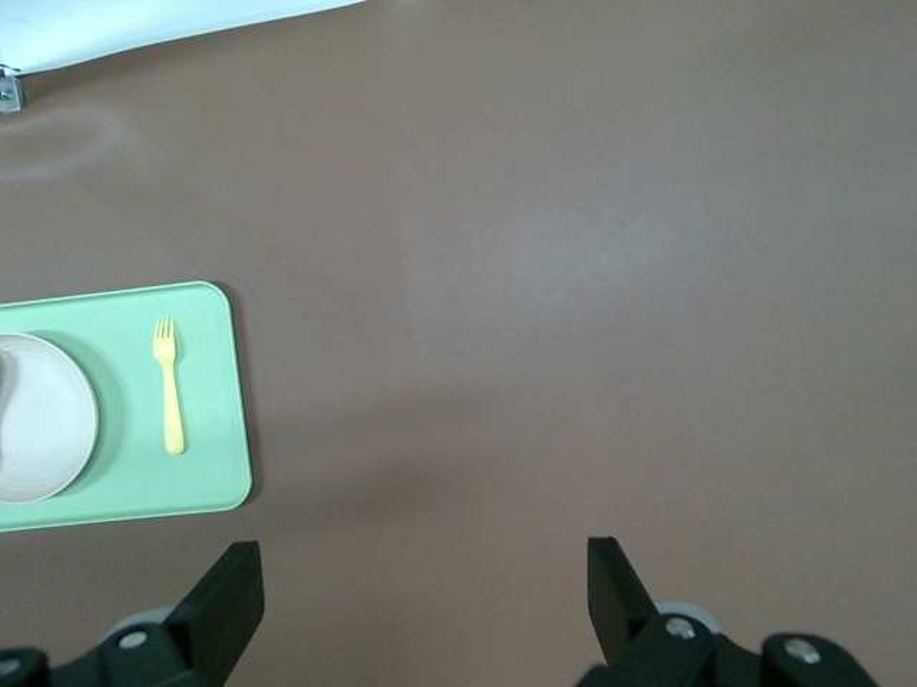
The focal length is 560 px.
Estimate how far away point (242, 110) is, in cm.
62.6
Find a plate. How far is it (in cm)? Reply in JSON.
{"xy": [49, 414], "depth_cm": 64.4}
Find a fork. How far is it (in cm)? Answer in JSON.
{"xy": [164, 337], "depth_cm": 63.7}
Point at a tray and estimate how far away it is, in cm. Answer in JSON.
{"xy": [129, 480], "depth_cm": 64.8}
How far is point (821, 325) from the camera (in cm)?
60.6
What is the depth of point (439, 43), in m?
0.611
